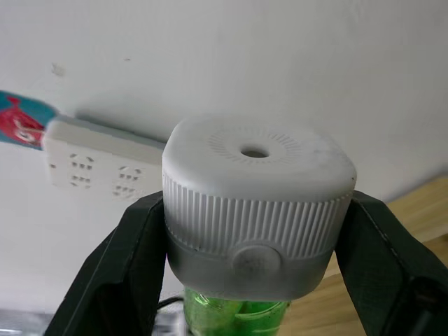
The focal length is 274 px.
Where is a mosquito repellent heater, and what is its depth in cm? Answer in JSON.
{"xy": [255, 204], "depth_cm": 6.7}
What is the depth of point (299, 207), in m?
0.07
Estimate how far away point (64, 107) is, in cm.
22.6
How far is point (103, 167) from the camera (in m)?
0.23
